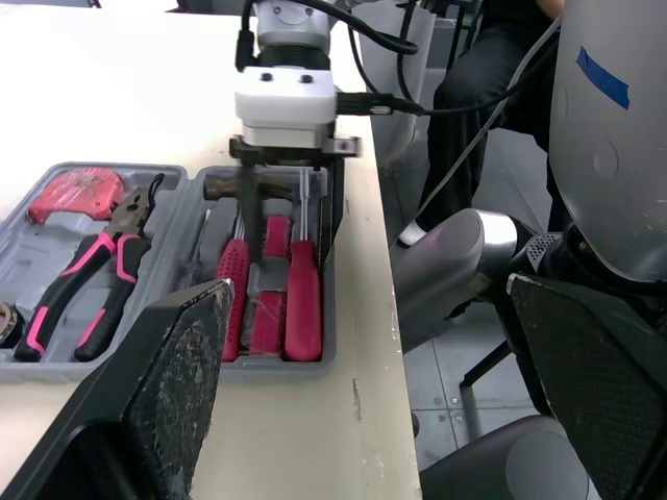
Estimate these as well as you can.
[request] Let me know the depth of the spot at x=147, y=371.
[1] 3 centimetres
[2] 6 centimetres
[reply] [2] 6 centimetres
[request] Estimate how far from the lens the spot at x=314, y=248 is.
[1] 17 centimetres
[2] 29 centimetres
[3] 10 centimetres
[reply] [2] 29 centimetres
[request] Which one is deeper in the image, the spot at x=294, y=83 or the spot at x=391, y=367?
[1] the spot at x=294, y=83
[2] the spot at x=391, y=367
[reply] [2] the spot at x=391, y=367
[request] Is the spot at x=647, y=169 nearer to the point the photo was taken from than the spot at x=304, y=374?
[1] Yes
[2] No
[reply] [1] Yes
